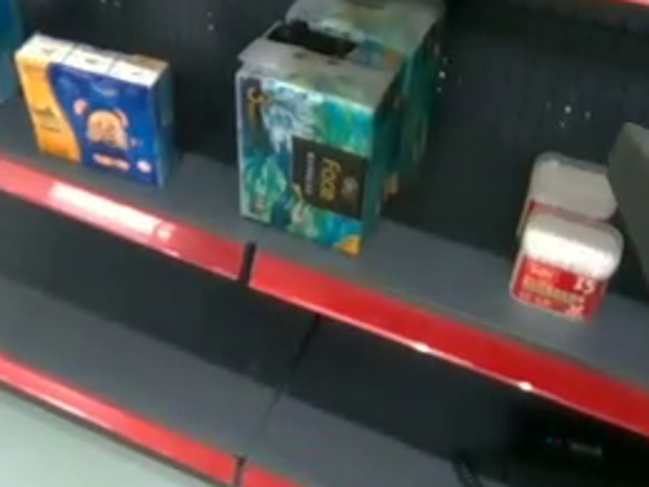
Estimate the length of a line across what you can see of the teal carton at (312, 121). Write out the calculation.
Real span: about 19.4 cm
Opposite edges: (287, 231), (332, 37)
Span in pixels = sqrt((332 - 287)^2 + (231 - 37)^2) = 199 px
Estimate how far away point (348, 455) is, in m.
1.009
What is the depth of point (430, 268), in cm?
78.1
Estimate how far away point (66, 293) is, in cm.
119.4
